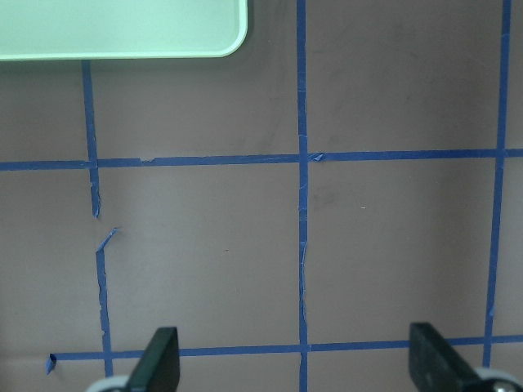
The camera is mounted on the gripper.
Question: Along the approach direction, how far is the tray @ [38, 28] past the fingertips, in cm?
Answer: 27.2 cm

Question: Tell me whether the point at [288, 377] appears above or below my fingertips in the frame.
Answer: Below

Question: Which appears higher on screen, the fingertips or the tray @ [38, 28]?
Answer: The tray @ [38, 28]

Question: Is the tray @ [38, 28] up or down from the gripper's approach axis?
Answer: Up

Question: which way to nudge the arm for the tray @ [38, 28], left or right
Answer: Left

